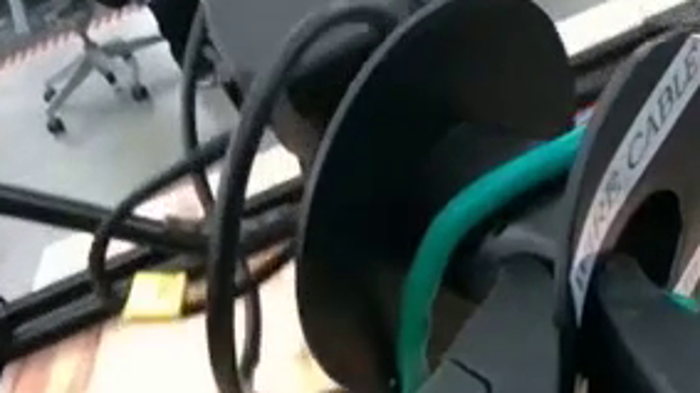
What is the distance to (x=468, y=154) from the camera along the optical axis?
0.368 ft

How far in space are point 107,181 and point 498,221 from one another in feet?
10.374

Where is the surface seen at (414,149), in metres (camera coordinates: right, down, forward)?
(0.009, -0.007, 0.112)

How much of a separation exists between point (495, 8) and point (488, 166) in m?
0.027

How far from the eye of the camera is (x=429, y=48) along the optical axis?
4.41 inches

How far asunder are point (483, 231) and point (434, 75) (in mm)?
24

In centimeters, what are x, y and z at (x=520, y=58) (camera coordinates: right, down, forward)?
(2.7, -2.2, 12.3)

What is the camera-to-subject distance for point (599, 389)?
8.7 cm

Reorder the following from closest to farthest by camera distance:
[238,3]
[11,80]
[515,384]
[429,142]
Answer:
[515,384] → [429,142] → [238,3] → [11,80]

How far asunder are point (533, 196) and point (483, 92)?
2.0 centimetres

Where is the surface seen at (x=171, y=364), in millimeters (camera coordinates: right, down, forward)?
(-142, 138, 697)

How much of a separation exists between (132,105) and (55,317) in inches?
118.70

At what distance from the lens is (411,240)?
0.372ft

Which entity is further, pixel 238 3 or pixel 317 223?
pixel 238 3

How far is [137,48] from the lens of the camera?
13.085ft

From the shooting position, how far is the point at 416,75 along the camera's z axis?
111mm

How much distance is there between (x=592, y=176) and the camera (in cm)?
8.9

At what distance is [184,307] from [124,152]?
2649 millimetres

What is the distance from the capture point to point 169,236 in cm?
76.1

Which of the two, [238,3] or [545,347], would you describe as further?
[238,3]

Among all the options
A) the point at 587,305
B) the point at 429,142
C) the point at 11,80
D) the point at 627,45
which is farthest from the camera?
the point at 11,80

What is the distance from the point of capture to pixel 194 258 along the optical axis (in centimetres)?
78.2
